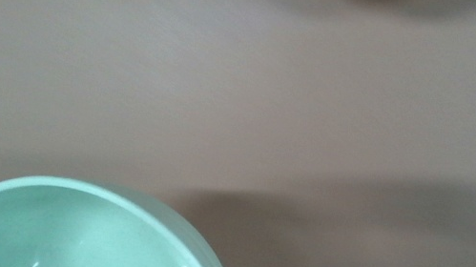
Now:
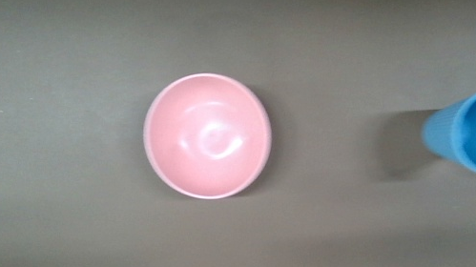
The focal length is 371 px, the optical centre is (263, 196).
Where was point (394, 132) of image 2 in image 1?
out of view
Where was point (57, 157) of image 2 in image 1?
out of view
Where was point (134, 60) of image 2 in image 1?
out of view
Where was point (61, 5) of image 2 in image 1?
out of view
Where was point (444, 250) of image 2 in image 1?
out of view
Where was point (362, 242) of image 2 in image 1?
out of view
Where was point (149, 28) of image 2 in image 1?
out of view
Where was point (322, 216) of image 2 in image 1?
out of view
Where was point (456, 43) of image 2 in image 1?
out of view
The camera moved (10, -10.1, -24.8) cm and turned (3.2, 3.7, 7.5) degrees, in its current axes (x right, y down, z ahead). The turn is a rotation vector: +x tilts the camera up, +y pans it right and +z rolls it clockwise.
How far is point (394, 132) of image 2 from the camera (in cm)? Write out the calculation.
Same point in image 1: out of view, so can't triangulate
Depth by eye ≈ 45.5 cm
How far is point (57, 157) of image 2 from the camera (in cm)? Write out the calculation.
Same point in image 1: out of view, so can't triangulate
Depth by eye ≈ 46.4 cm
